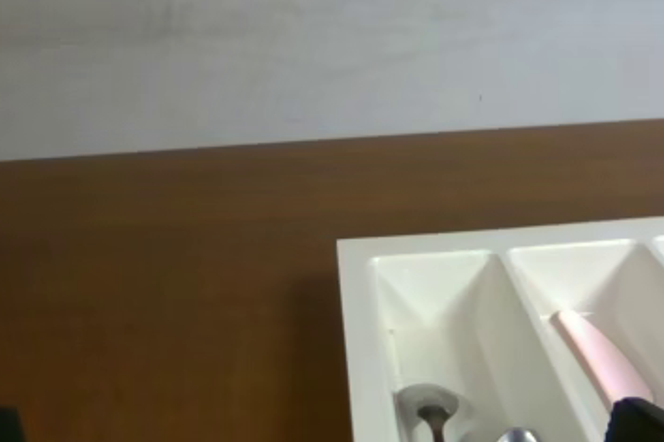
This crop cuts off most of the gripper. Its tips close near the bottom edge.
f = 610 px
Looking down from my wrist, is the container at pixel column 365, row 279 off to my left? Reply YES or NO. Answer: NO.
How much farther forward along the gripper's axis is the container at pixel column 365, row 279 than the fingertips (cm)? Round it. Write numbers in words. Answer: Twenty-one centimetres.
